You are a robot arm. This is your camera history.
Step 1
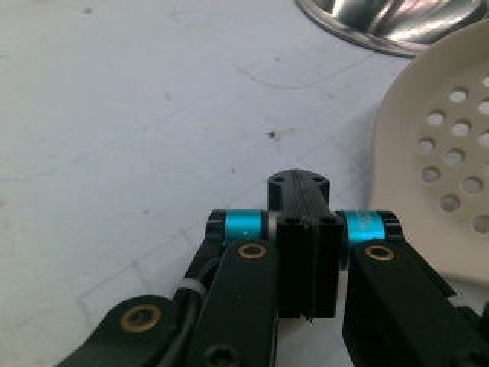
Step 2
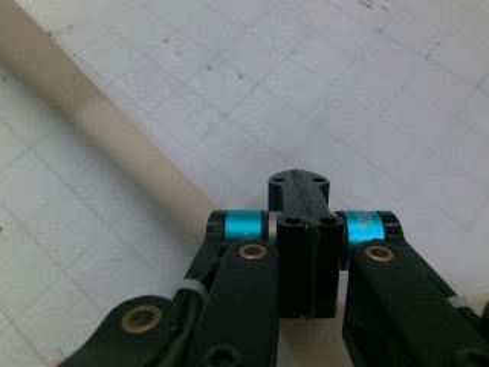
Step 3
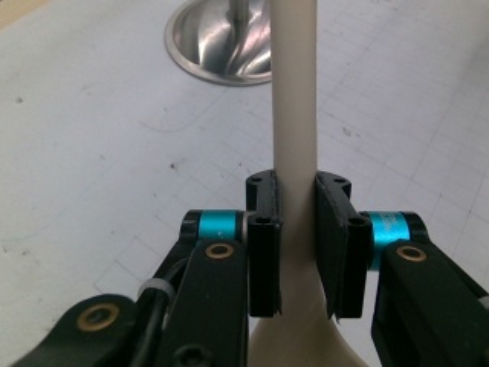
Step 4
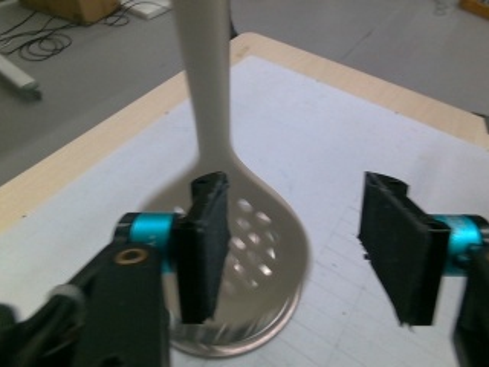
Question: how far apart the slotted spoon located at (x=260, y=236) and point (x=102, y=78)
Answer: Just about 165 cm.

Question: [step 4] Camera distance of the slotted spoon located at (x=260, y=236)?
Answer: 19 cm from the camera.

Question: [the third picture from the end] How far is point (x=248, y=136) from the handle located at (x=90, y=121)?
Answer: Roughly 6 cm in a straight line.

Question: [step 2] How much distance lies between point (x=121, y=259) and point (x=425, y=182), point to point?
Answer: Roughly 11 cm.

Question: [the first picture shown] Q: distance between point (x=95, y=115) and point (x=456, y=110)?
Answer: Approximately 16 cm.

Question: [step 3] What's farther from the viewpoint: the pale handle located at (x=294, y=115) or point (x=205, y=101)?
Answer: Point (x=205, y=101) is more distant.

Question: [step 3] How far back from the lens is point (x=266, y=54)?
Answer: Depth: 32 cm.

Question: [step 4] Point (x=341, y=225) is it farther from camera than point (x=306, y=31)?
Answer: Nope.

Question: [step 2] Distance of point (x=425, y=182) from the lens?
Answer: 12 cm.

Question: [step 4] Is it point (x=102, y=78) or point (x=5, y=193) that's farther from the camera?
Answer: Point (x=102, y=78) sits farther back.

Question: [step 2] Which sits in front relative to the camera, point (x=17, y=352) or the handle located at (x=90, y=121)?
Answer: The nearer one is point (x=17, y=352).

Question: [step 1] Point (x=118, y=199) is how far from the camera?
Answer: 13 cm or so.

